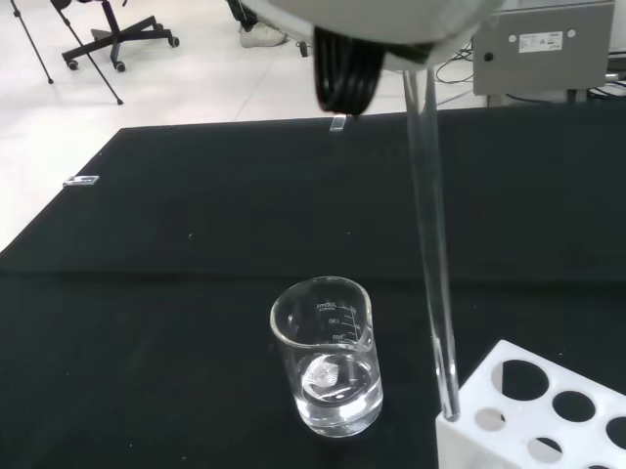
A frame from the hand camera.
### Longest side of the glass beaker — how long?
11.3 centimeters end to end.

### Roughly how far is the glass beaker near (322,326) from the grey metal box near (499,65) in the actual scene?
I'd say 182.7 centimeters.

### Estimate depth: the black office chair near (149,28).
Looks like 376.0 centimeters.

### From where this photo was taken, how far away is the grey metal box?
Roughly 203.6 centimeters.

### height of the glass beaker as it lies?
Its top is 10.0 centimeters up.

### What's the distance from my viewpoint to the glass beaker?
Roughly 44.1 centimeters.

